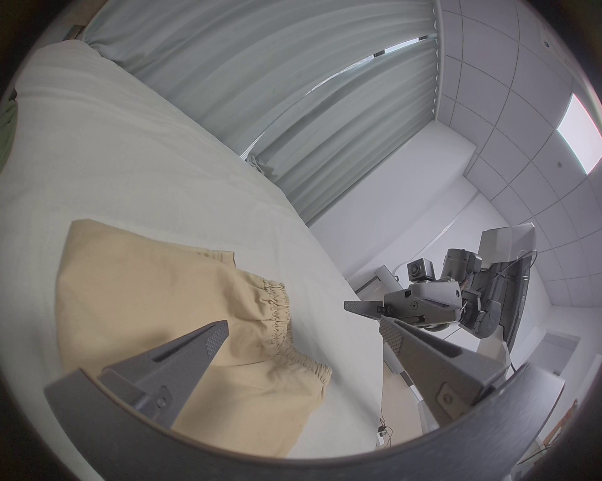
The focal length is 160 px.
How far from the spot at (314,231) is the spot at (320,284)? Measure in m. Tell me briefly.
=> ~1.63 meters
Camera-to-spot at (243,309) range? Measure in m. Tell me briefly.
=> About 0.17 meters.
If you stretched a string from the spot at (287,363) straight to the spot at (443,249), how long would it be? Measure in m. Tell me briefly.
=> Just about 2.90 meters.
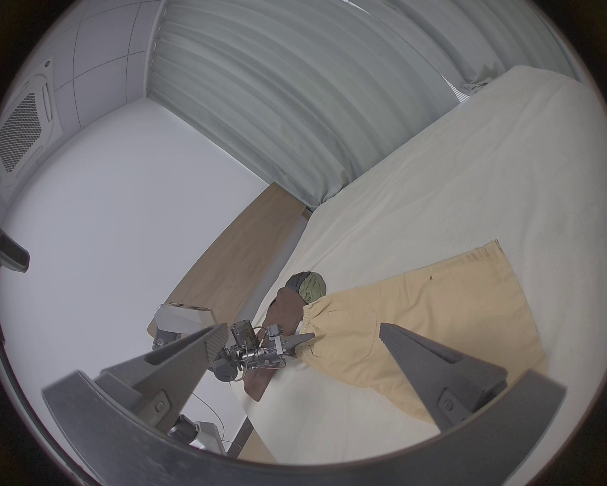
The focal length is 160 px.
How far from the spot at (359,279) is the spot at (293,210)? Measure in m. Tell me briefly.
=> ~1.10 meters
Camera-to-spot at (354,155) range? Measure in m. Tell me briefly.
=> About 1.06 meters.
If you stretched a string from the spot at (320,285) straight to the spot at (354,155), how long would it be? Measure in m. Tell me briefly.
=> Just about 0.97 meters.
